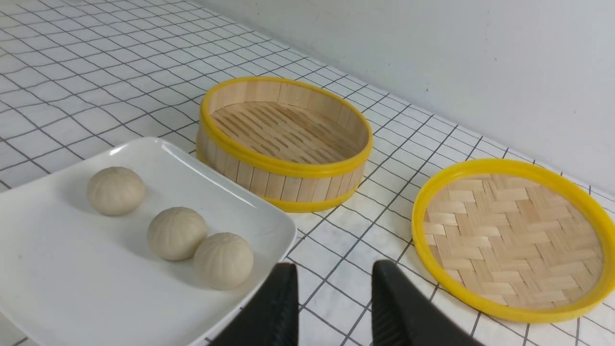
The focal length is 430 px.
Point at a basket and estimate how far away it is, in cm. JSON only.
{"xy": [285, 135], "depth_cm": 58.9}
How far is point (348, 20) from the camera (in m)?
0.845
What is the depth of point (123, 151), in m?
0.499
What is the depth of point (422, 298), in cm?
9.3
